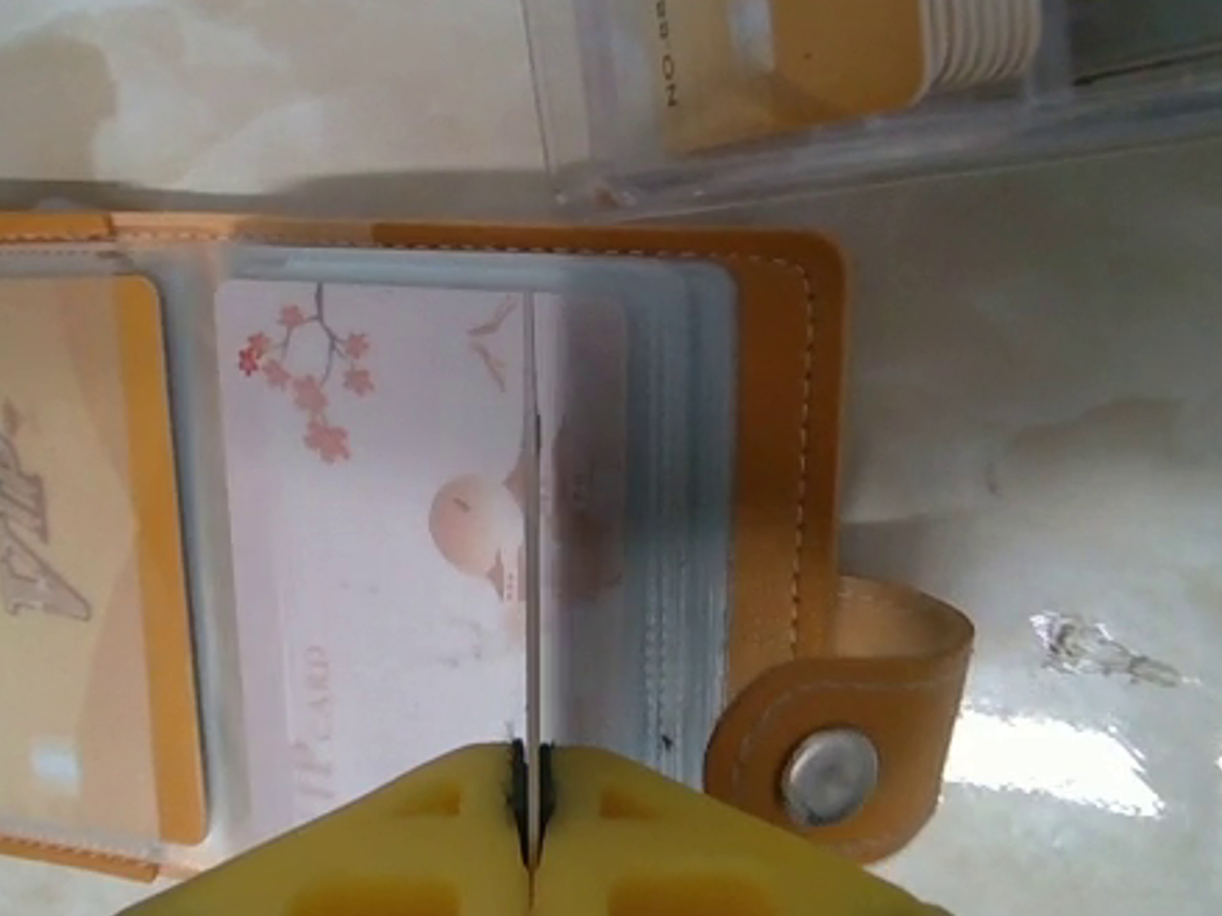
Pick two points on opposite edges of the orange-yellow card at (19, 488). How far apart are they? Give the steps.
True span ≈ 8.9 cm
Endpoints: (0, 281), (52, 838)
Apparent span = √((52 - 0)² + (838 - 281)²) = 559 px
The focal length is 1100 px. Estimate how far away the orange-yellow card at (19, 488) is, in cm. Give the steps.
Depth = focal length × true span / apparent span = 1100 × 8.9 / 559 = 17.5 cm
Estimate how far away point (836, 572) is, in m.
0.133
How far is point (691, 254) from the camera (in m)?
0.131
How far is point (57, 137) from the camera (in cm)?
16.0
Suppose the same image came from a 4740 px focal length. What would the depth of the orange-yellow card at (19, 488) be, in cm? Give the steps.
Depth = focal length × true span / apparent span = 4740 × 8.9 / 559 = 75.5 cm
